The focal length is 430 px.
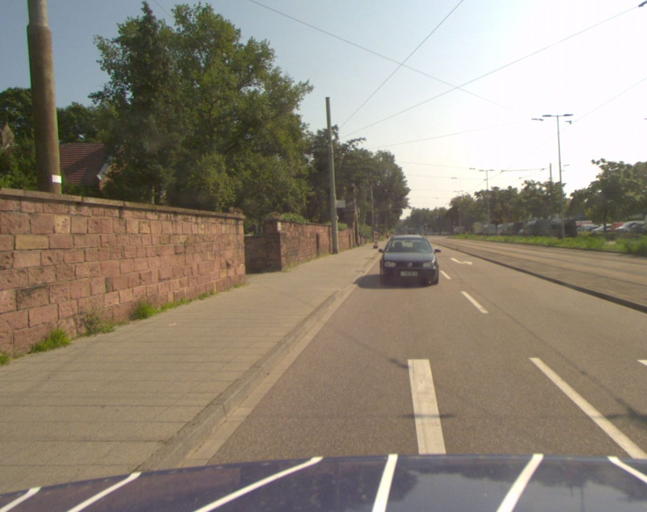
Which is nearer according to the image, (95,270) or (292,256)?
(95,270)

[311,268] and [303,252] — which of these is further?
[303,252]

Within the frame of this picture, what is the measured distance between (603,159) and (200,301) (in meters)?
50.3

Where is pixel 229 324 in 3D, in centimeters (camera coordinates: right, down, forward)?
(-152, 117, 781)

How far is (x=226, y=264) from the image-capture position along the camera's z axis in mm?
11500

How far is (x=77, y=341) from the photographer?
21.6 ft

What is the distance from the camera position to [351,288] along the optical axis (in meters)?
12.6

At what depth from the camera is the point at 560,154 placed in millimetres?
30071

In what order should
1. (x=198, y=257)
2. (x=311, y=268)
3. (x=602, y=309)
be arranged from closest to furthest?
(x=602, y=309) → (x=198, y=257) → (x=311, y=268)

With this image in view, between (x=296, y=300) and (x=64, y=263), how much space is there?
15.8 feet

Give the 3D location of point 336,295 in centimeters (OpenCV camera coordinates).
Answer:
(44, 97, 1071)

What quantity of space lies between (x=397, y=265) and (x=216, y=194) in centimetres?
1981

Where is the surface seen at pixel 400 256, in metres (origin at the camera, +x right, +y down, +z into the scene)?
(2.37, 0.02, 12.49)

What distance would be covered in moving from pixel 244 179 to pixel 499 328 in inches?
1173

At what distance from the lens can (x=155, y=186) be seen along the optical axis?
1963 cm

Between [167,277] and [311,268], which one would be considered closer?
[167,277]

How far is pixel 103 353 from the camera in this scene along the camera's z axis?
20.8 ft

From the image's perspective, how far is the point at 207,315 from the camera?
28.7 ft

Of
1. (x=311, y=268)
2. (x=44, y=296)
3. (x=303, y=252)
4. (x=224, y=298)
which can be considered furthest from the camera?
(x=303, y=252)

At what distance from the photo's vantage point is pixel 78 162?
47.4m

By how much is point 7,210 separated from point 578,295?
36.9 feet

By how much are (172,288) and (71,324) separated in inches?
101

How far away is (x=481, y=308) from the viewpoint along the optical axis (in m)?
8.75
